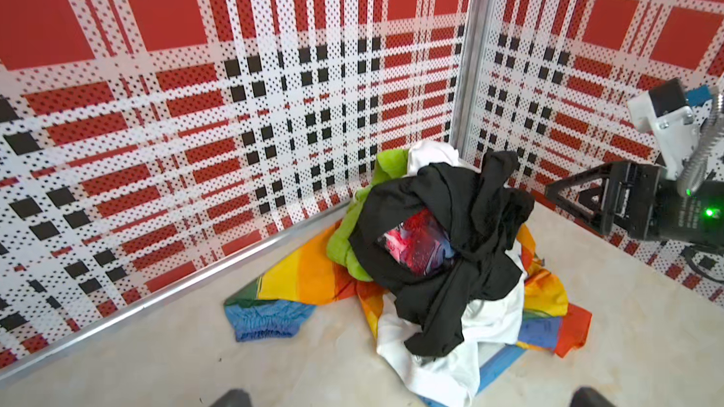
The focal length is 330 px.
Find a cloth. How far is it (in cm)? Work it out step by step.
Pixel: (479, 210)
Edges: (378, 283), (520, 226)
Apparent size = √((520 - 378)² + (283 - 226)²) = 153 px
True size ≈ 21.2 cm
Distance = focal length × true size / apparent size = 330 × 21.2 / 153 = 45.7 cm
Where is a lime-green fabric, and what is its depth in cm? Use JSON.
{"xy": [391, 159], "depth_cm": 57.6}
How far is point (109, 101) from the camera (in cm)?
37.8
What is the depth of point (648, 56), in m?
0.533
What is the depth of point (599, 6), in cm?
55.5
